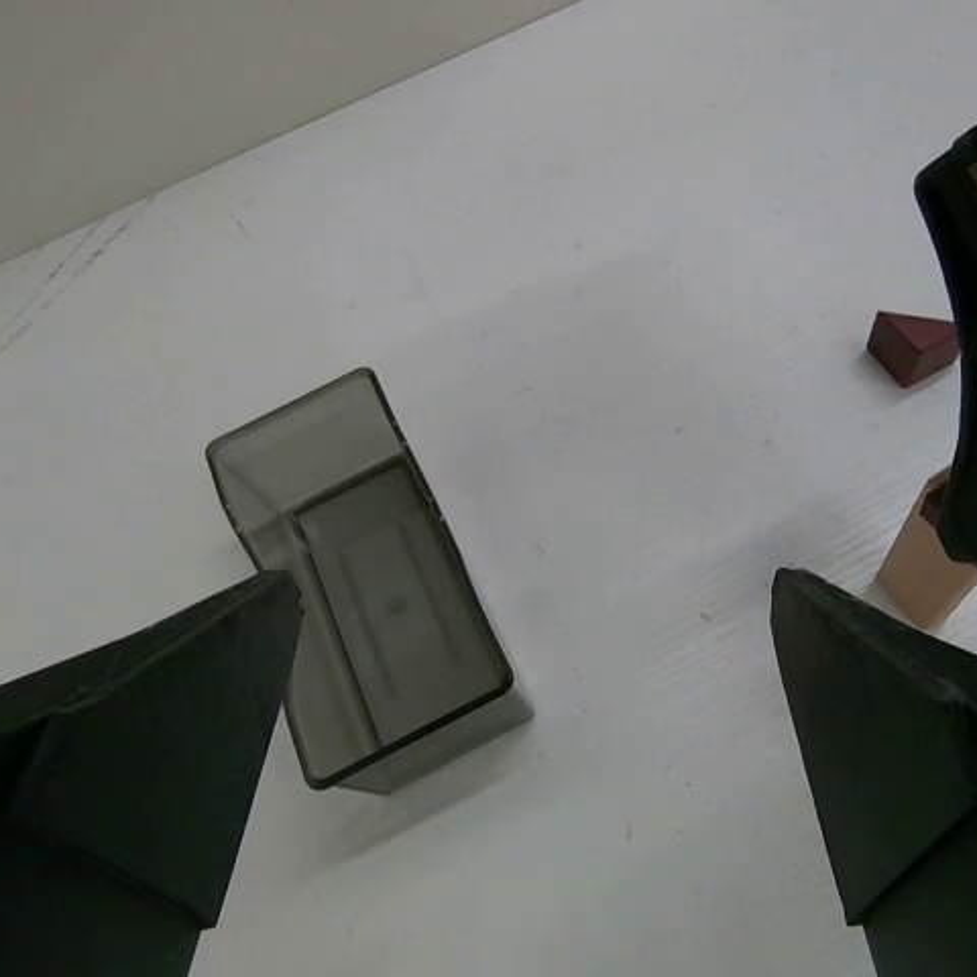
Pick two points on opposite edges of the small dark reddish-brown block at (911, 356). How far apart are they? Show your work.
Real size ≈ 3.3 cm
Opposite edges: (907, 388), (917, 317)
Size in pixels = √((917 - 907)² + (388 - 317)²) = 72 px
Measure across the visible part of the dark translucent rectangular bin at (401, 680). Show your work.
Real size ≈ 16.4 cm
Opposite edges: (268, 413), (430, 771)
Size in pixels = √((430 - 268)² + (771 - 413)²) = 393 px
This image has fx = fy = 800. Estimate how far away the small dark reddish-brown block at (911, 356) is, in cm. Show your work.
Depth = focal length × real size / size in pixels = 800 × 3.3 / 72 = 36.7 cm
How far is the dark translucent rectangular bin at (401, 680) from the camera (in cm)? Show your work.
Depth = focal length × real size / size in pixels = 800 × 16.4 / 393 = 33.4 cm
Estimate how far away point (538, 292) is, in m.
0.43
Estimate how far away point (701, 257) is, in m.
0.43
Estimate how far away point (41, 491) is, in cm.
42.5
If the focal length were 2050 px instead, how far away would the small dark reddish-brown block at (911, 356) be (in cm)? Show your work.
Depth = focal length × real size / size in pixels = 2050 × 3.3 / 72 = 94.0 cm
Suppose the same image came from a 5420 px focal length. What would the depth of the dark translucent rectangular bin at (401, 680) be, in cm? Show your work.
Depth = focal length × real size / size in pixels = 5420 × 16.4 / 393 = 226.2 cm
